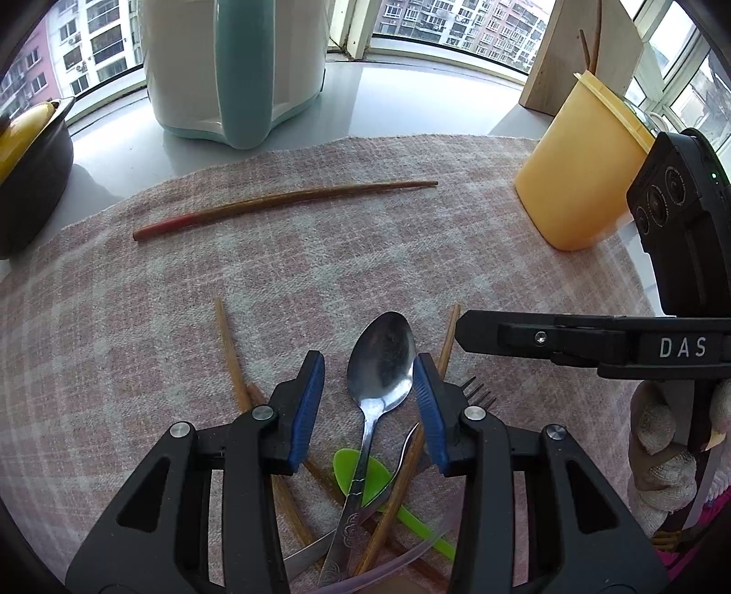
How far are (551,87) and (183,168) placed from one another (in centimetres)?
60.8

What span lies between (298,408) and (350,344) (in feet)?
0.21

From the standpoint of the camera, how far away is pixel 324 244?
16.3cm

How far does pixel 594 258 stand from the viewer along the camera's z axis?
231mm

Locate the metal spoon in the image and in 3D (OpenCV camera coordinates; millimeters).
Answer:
(382, 354), at (8, 32, 135)

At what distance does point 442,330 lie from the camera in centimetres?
15.7

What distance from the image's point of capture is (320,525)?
0.331ft

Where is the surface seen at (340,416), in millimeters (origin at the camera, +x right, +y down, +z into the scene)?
(-12, 62, 127)

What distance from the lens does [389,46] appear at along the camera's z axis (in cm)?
31.9

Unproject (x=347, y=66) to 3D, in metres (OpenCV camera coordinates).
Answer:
(-0.025, -0.298, 0.291)

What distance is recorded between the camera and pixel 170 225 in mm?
142

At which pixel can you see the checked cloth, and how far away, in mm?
(320, 265), 156 mm

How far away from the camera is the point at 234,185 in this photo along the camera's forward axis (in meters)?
0.17

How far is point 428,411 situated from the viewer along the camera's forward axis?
88 millimetres

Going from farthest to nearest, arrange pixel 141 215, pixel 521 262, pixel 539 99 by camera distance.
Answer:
pixel 539 99
pixel 521 262
pixel 141 215

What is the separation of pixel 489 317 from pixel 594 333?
4.7cm

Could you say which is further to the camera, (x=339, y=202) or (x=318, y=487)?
(x=339, y=202)

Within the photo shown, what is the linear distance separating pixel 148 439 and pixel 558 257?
326 millimetres

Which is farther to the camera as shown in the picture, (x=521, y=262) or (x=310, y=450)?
(x=521, y=262)
